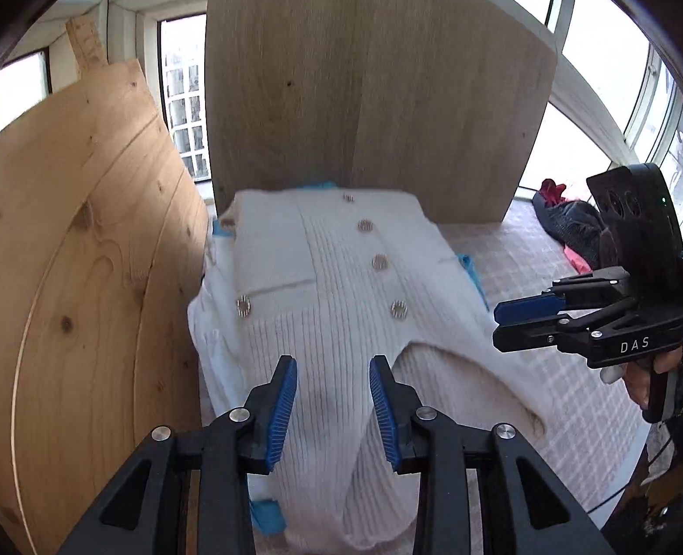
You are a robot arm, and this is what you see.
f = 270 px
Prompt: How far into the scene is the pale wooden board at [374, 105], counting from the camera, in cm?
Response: 23.5 centimeters

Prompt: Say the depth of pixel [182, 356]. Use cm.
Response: 20.7 centimeters

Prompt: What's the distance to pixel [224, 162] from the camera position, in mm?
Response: 230 millimeters

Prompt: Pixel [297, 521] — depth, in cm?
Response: 8.1 centimeters

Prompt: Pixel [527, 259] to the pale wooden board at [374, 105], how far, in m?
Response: 0.373 meters

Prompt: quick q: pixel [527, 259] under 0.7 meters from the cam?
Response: yes

